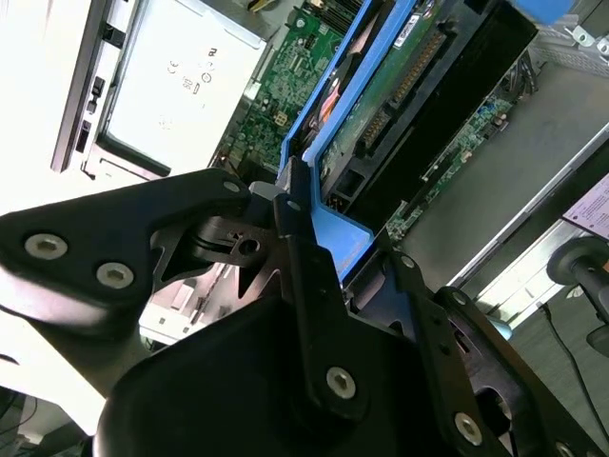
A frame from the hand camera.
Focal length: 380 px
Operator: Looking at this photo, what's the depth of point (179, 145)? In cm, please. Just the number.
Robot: 28.2
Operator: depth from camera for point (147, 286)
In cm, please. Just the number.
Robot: 7.2
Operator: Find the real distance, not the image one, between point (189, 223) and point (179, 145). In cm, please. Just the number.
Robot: 20.4
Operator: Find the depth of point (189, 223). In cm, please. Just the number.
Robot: 9.7
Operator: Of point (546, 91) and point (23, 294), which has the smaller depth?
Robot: point (23, 294)
